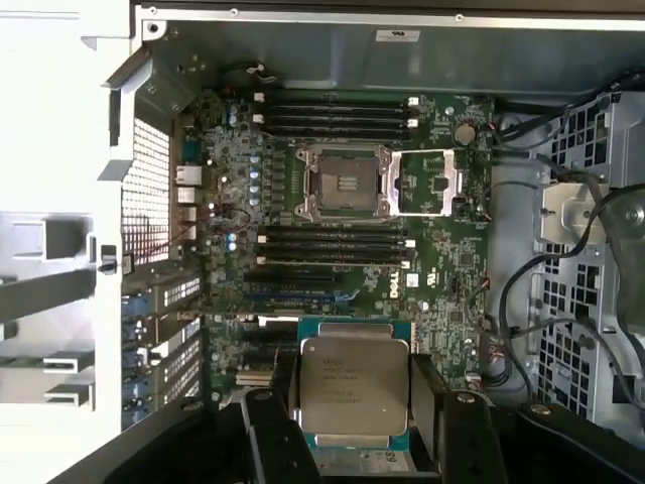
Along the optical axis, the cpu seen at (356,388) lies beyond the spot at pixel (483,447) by 73 mm.
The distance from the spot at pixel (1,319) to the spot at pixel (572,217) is 459 mm.
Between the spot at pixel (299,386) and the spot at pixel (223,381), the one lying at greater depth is the spot at pixel (223,381).
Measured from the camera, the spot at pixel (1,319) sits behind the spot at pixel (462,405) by 203 mm.
